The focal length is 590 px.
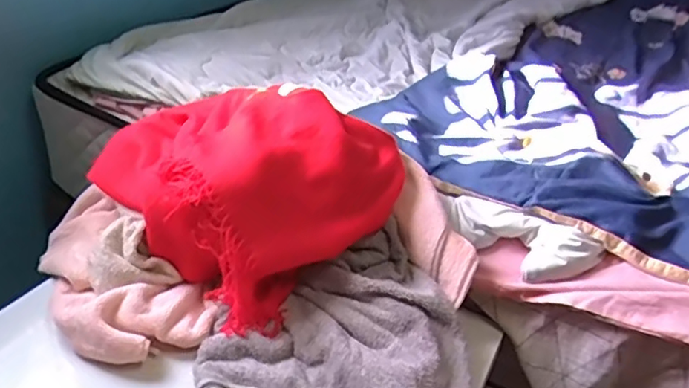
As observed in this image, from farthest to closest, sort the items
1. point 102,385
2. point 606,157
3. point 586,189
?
point 606,157, point 586,189, point 102,385

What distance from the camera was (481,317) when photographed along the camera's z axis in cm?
70.8

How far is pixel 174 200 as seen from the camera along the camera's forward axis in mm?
611

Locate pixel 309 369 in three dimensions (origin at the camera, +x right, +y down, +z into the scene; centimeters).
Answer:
(-3.6, 18.0, 60.5)

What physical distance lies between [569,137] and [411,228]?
1.046ft

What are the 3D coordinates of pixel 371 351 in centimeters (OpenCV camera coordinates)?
(2.8, 16.2, 60.4)

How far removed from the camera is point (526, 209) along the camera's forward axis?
676mm

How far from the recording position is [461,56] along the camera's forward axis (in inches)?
42.46

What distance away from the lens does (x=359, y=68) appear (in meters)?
1.089

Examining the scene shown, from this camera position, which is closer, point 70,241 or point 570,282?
point 570,282

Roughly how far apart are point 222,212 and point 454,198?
11.37 inches

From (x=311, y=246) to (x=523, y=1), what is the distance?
967mm

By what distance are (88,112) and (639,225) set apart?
779mm

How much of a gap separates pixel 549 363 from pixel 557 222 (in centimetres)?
16.5

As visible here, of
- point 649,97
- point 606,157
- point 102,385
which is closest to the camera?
point 102,385

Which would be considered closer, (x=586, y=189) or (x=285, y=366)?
(x=285, y=366)

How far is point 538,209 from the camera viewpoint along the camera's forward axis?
0.672 m

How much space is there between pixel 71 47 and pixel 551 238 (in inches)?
32.63

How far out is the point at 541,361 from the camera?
2.239 ft

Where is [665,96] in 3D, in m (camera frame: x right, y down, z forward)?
(0.570, -0.173, 1.041)

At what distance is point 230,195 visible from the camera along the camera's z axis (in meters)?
0.603

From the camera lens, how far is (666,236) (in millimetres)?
654
